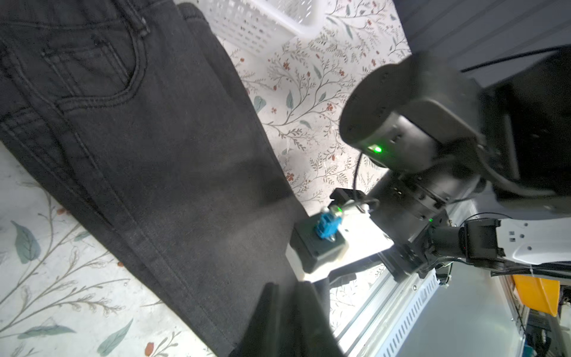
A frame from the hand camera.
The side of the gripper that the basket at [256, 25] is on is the left.
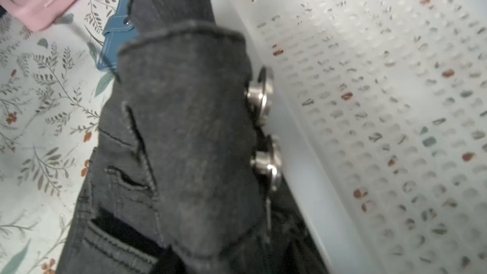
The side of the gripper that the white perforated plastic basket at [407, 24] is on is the right.
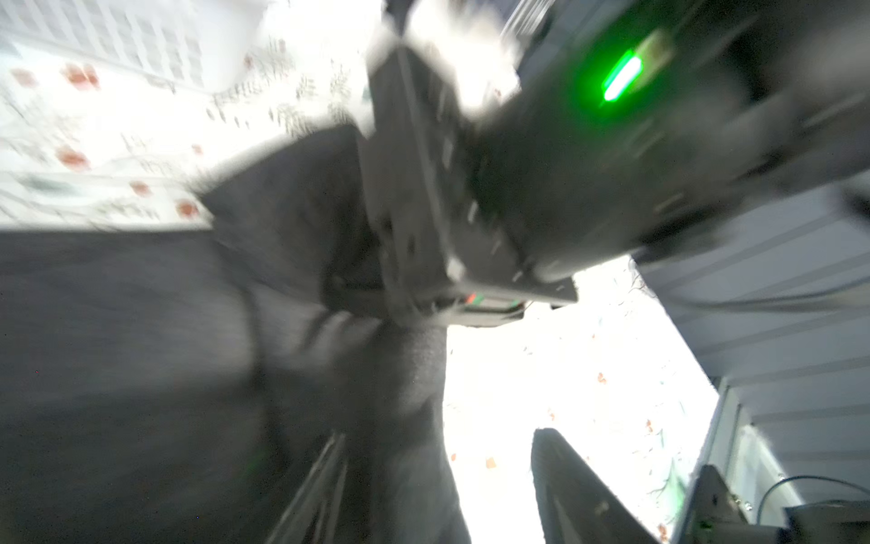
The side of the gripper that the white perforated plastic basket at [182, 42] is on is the left.
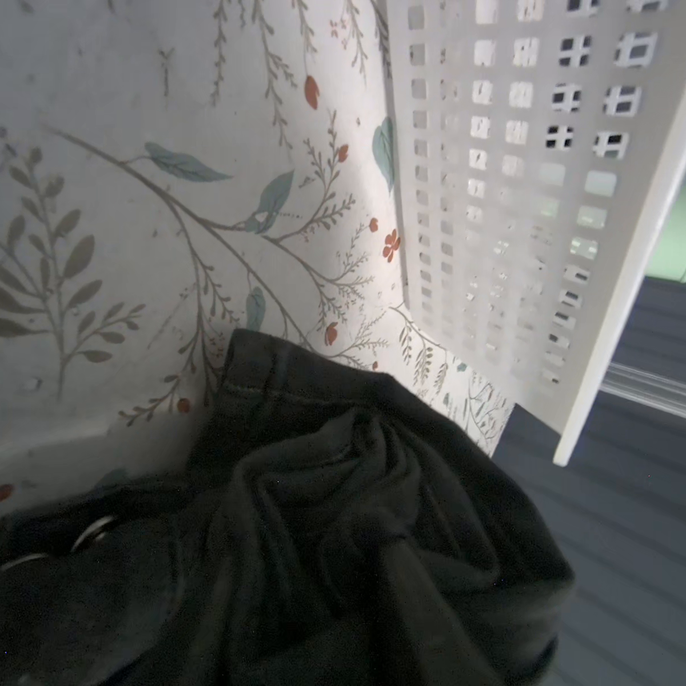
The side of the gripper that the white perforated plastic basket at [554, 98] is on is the right.
